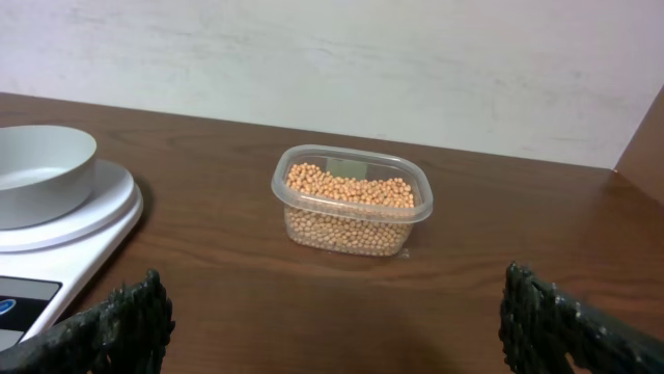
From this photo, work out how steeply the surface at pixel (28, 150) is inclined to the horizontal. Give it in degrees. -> 75°.
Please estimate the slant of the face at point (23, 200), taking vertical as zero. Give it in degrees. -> 10°.
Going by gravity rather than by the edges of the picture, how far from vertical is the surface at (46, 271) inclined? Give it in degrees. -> 83°.
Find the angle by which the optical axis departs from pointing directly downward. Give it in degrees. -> 59°.
